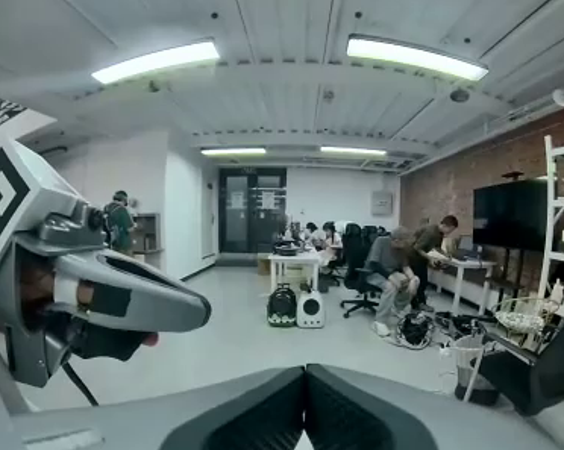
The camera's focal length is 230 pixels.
Depth reading at the spot at (138, 85)? Approximately 2.28m
What depth would a depth sensor at the camera report for the spot at (205, 211)? Approximately 4.86m
Looking at this photo, is the spot at (381, 358) or the spot at (209, 258) farther from where the picture was taken? The spot at (209, 258)
Could you estimate how far the spot at (253, 78) is from the camera? Approximately 2.17m
Please determine whether the spot at (384, 112) is closer to the camera than the spot at (443, 343). True or false? False
